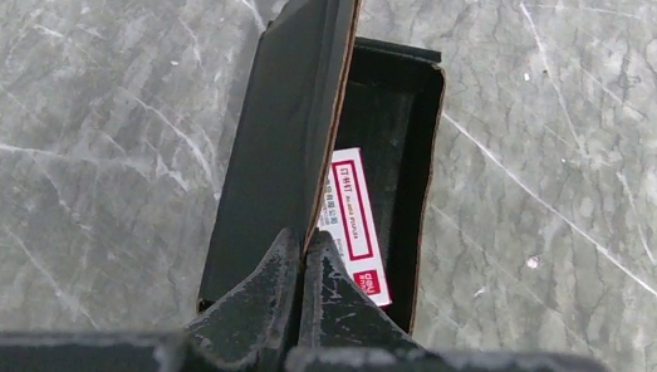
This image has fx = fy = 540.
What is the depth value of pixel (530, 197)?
Looks like 26.1 centimeters.
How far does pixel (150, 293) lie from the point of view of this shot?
It's about 23.7 centimeters away.
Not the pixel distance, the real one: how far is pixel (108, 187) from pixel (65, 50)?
Around 7.9 centimeters, point to point.
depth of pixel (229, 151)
That's 26.0 centimeters.
